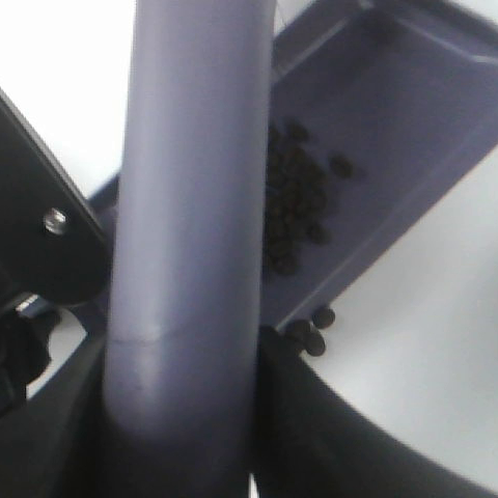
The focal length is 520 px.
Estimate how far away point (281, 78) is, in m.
0.24
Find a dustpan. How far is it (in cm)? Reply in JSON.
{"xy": [396, 84], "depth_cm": 21.9}
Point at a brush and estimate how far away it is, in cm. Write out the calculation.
Location: (189, 208)
Edges: (115, 244), (260, 253)
Span in pixels = √((260 − 115)² + (253 − 244)²) = 145 px
Physical span ≈ 2.8 cm
Distance from the camera = focal length × physical span / span in pixels = 520 × 2.8 / 145 = 10.0 cm
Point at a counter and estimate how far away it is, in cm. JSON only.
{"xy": [427, 343], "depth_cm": 21.6}
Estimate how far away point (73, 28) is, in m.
0.28
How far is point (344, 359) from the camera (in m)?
0.23
